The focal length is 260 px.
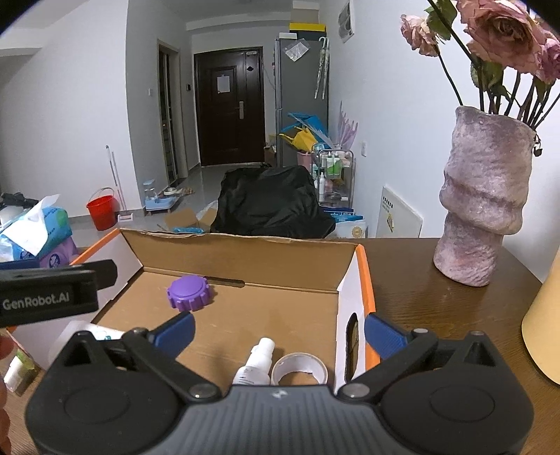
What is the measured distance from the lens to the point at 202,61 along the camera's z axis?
335.0 cm

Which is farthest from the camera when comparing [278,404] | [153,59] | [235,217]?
[153,59]

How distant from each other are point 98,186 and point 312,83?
250.9 centimetres

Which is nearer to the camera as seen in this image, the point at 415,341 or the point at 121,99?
the point at 415,341

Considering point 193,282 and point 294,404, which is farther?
point 193,282

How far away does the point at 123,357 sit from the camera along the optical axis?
0.07 m

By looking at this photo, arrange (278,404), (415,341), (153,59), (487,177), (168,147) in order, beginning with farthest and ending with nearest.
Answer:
(168,147) → (153,59) → (487,177) → (415,341) → (278,404)

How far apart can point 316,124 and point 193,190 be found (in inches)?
69.24

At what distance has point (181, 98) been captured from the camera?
3.23 metres

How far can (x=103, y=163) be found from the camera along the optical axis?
2122mm

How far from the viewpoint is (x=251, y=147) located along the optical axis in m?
4.22

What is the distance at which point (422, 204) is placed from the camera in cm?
89.4

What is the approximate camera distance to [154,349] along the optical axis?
2.86 inches

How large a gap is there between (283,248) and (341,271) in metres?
0.07

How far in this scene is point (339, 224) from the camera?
4.908 feet

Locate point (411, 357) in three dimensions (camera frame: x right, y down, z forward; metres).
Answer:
(0.041, 0.033, 0.069)

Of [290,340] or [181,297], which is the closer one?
[290,340]

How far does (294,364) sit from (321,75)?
2.83 meters

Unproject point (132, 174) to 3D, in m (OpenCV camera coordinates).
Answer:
(-1.492, -0.794, 2.236)

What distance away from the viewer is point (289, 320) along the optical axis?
10.73 inches

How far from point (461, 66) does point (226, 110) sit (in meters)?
4.11

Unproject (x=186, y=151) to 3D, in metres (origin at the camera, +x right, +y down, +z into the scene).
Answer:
(-1.454, -1.554, 3.608)

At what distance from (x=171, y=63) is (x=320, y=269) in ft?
13.61
